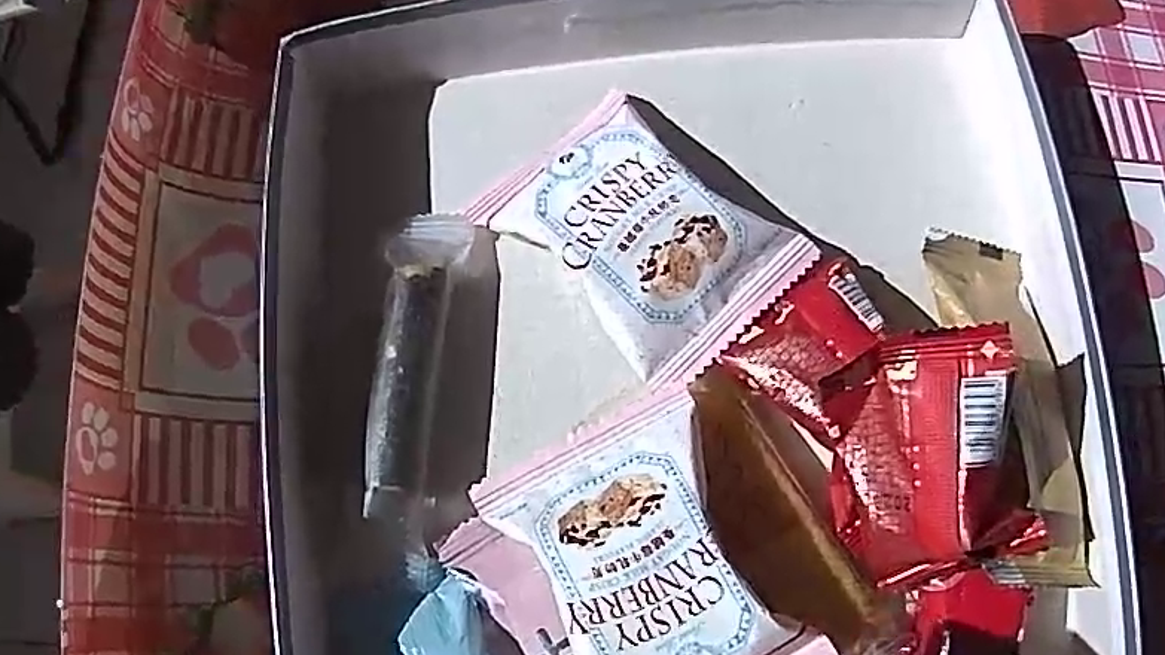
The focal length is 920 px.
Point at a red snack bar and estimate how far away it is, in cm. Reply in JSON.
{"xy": [929, 487], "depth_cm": 19.2}
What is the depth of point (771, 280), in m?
0.231
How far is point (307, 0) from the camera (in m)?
0.269
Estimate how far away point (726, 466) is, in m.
0.225
